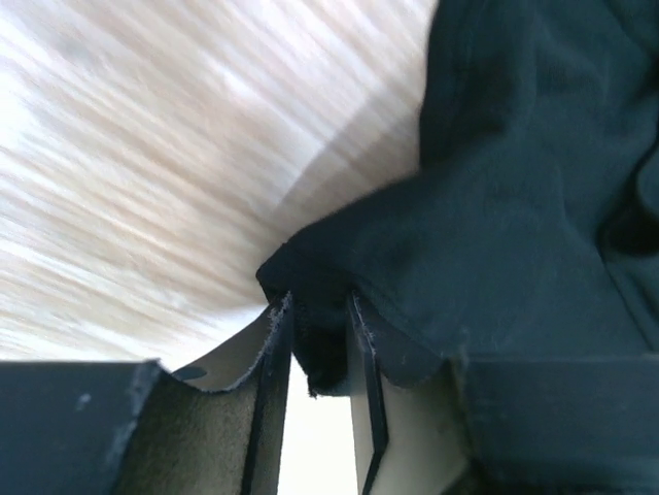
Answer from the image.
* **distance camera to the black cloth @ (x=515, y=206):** 171 mm
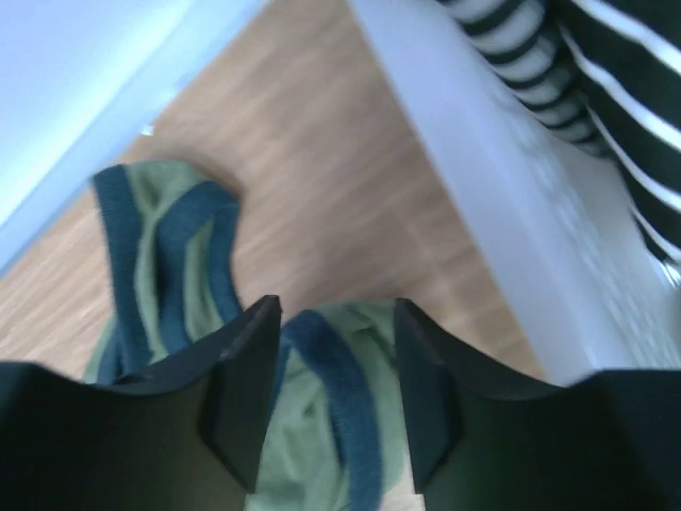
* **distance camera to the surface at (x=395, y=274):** 191 mm
